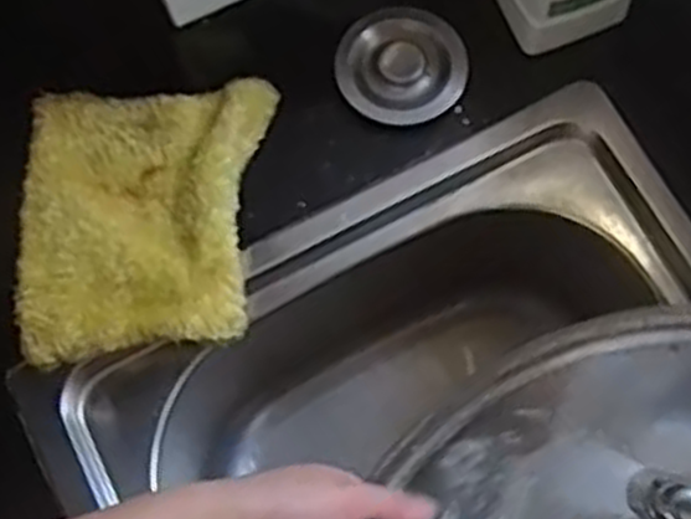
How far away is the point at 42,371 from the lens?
595 mm

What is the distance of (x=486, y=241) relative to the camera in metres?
0.74

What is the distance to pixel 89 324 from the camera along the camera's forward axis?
1.940ft

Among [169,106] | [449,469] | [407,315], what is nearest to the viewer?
[449,469]

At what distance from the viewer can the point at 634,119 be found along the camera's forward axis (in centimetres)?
64.7

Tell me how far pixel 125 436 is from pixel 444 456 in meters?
0.19

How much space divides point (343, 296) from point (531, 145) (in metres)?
0.19

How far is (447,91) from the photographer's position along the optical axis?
2.055ft

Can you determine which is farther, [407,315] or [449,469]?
[407,315]

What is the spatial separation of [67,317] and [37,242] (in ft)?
0.16

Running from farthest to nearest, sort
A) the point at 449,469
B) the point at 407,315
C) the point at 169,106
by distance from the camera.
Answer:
the point at 407,315, the point at 169,106, the point at 449,469

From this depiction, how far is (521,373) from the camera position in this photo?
1.828ft

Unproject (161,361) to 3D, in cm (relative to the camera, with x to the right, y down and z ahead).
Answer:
(-11.5, 6.4, 63.4)

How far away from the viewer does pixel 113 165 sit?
0.63 metres

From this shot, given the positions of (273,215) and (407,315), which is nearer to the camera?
(273,215)

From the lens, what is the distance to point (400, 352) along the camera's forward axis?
754mm

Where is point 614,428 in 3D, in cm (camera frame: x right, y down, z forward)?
(15.4, 9.7, 56.0)

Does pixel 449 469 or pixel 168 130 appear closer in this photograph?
pixel 449 469

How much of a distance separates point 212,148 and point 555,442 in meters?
0.27

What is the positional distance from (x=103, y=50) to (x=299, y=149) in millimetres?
177

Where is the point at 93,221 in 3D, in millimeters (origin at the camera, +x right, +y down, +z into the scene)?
(-149, -23, 601)

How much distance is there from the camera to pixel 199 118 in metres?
0.62

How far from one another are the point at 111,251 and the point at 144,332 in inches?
2.02
